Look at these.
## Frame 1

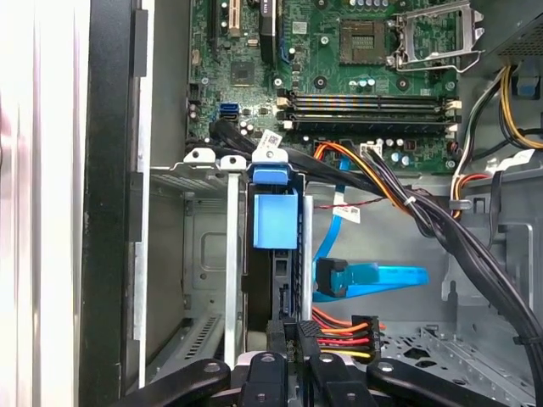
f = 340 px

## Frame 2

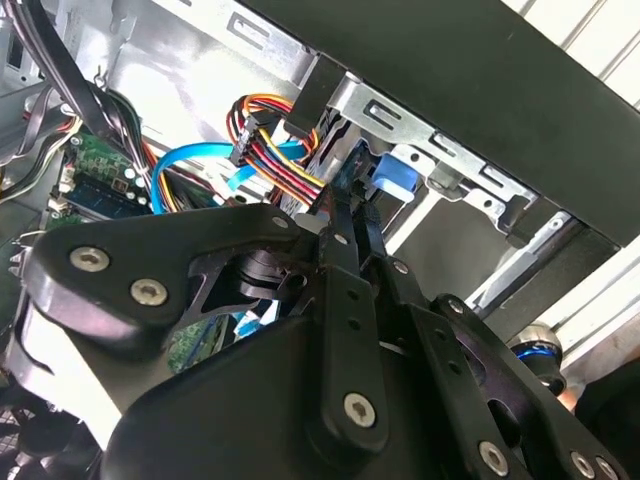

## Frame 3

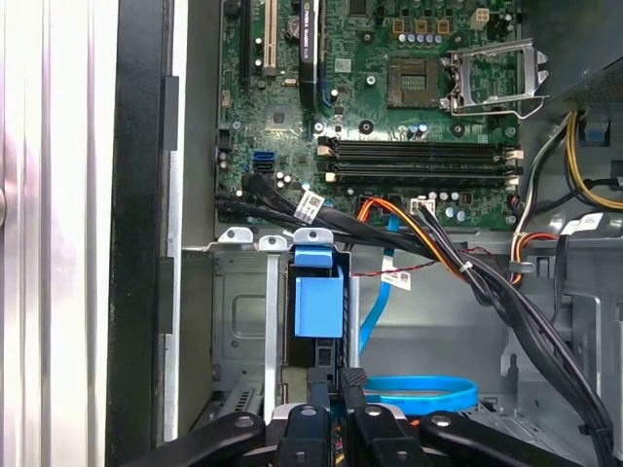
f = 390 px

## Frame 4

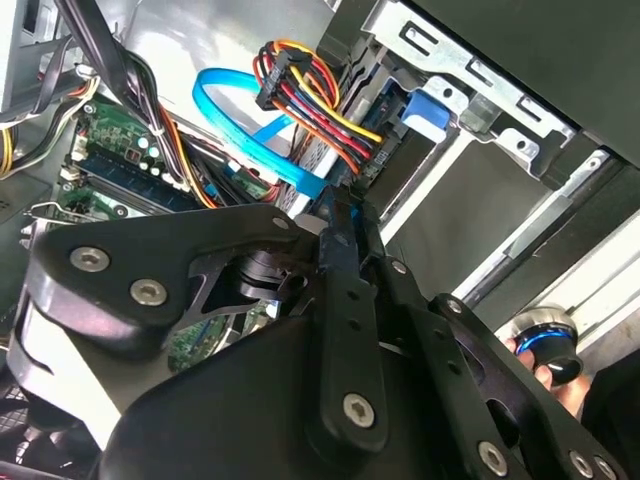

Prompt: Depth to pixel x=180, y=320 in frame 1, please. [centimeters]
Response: 29.5 cm.

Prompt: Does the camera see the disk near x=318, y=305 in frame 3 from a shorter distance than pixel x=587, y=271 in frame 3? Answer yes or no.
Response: Yes.

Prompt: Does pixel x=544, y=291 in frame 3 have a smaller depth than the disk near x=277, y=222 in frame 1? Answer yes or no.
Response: No.

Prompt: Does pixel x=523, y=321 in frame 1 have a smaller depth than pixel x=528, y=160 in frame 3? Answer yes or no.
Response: Yes.

